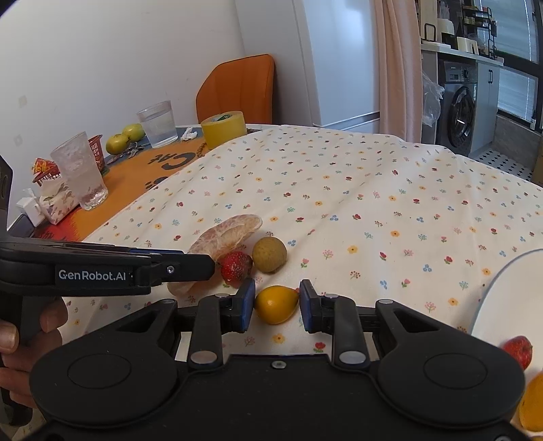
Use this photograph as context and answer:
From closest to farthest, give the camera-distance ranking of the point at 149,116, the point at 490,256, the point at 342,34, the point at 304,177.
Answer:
1. the point at 490,256
2. the point at 304,177
3. the point at 149,116
4. the point at 342,34

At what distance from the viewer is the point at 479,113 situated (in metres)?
1.371

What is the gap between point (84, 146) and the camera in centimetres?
31.2

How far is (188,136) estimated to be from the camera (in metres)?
0.521

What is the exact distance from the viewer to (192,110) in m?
1.112

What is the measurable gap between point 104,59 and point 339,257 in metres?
1.257

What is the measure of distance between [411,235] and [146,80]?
122.4cm

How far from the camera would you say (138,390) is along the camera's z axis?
39 millimetres

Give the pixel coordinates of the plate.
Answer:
(502, 299)

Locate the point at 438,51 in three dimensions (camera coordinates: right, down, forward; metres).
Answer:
(0.841, -0.917, 0.902)

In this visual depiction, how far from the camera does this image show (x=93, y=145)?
504 millimetres

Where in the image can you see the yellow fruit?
[275,304]

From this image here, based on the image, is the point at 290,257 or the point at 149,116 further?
the point at 149,116

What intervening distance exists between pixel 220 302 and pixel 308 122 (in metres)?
0.911

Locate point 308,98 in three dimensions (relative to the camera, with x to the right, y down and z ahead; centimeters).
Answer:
(10.3, -45.8, 83.4)

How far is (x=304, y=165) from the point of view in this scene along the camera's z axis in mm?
318

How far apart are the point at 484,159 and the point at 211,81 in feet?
7.067

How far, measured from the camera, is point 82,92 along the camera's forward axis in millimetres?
755

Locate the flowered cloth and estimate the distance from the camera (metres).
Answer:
[339, 189], 0.265 metres

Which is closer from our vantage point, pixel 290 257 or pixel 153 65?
pixel 290 257
